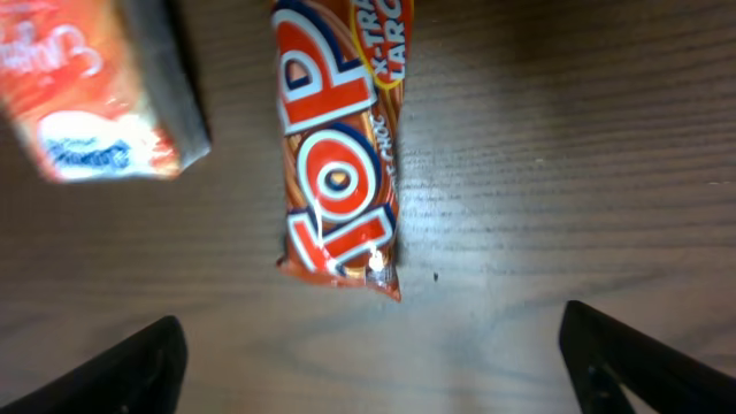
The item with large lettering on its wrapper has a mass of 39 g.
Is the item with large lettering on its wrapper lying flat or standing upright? Lying flat
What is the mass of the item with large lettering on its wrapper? 39 g
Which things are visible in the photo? A wrapped bar, an orange packet, a wooden surface and two black gripper fingers are visible.
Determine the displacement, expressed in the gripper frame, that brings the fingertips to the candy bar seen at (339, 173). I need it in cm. 0.8 centimeters to the left, 3.3 centimeters up, 3.7 centimeters forward.
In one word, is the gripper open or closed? Open
